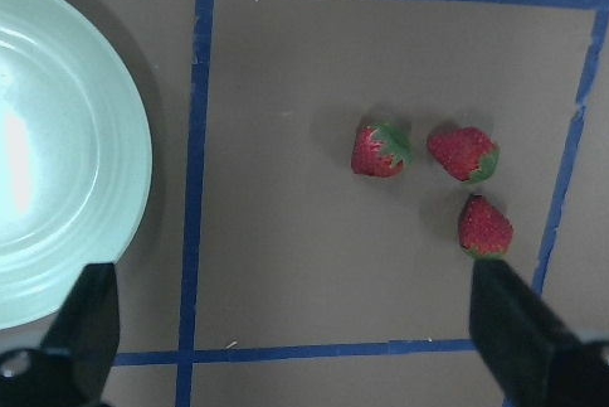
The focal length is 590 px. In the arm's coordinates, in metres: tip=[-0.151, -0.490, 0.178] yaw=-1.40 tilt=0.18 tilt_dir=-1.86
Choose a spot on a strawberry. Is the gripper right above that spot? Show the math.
Strawberry: at (464, 151)
Where the gripper would land: (225, 110)
Gap right in the image ~ 0.133 m
Gap up in the image ~ -0.025 m
Image right, in the arm's axes = (cos(yaw), sin(yaw)) = (cos(-1.40), sin(-1.40)) = (0.170, -0.985)
Image up, in the arm's axes = (-sin(yaw), cos(yaw)) = (0.985, 0.170)
Move = gap right * image right + gap up * image up = 0.133 * (0.170, -0.985) + (-0.025) * (0.985, 0.170) = (-0.002, -0.135) m
Goal = tip + move = (-0.151, -0.490) + (-0.002, -0.135) = (-0.153, -0.625) m
Length of the move = sqrt((-0.002)**2 + (-0.135)**2) = 0.135 m
Lined up (within 0.02 m)? 0.135 >= 0.02, so no
